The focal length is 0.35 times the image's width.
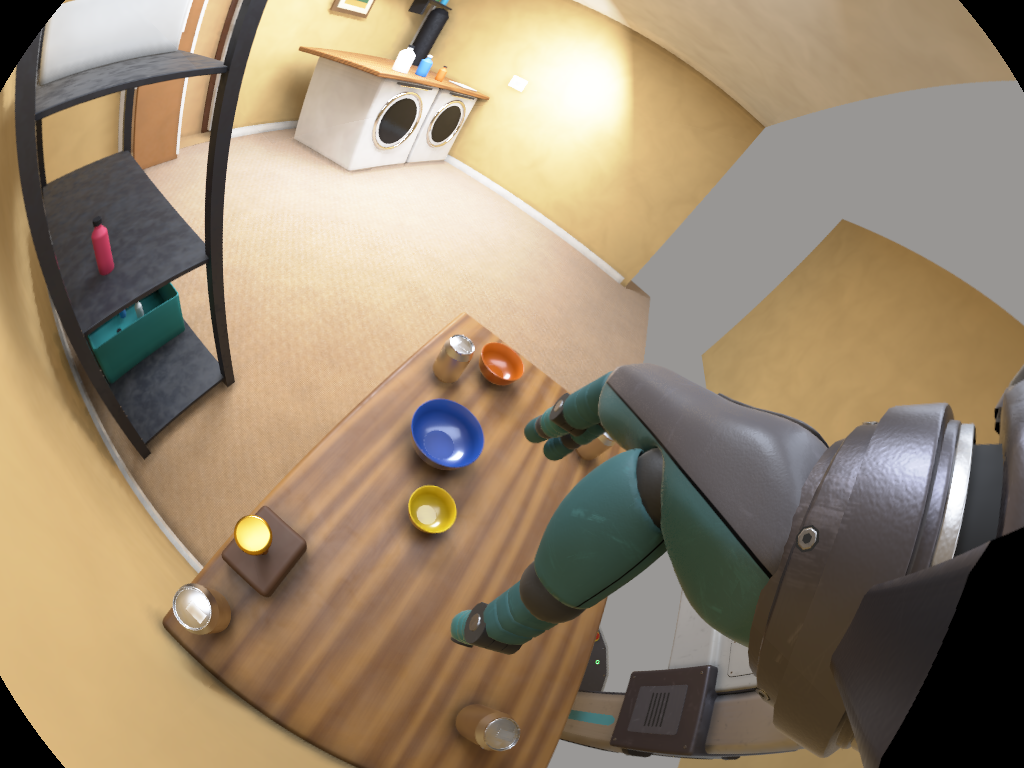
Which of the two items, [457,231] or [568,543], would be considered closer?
[568,543]

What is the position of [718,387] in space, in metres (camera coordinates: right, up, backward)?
(2.294, -0.039, -3.492)

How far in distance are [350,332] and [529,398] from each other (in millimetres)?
1296

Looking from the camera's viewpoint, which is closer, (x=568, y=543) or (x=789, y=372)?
(x=568, y=543)

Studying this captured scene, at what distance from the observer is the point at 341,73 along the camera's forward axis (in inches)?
81.81

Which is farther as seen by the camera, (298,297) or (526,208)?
(526,208)

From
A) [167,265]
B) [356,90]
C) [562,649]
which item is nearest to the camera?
[562,649]

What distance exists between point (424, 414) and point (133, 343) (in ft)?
4.63

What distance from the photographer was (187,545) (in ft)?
2.54

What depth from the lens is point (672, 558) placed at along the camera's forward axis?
0.06 m

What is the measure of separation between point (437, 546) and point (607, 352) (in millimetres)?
2643

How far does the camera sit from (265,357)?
1365mm

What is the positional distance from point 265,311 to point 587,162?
3632 millimetres

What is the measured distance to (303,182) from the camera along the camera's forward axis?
227.5cm

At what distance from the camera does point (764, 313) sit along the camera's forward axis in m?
3.39

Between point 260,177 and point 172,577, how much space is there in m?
2.97

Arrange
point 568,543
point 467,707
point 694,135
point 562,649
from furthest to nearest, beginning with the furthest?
point 694,135 → point 562,649 → point 467,707 → point 568,543

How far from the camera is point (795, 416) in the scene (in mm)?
2160

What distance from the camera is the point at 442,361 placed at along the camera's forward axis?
667mm

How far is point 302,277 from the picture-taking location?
1.74m

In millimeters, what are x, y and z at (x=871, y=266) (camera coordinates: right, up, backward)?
(3253, 1063, -1898)

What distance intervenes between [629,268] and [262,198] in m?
3.90

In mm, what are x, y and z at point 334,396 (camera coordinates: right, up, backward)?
(-797, -56, -1461)
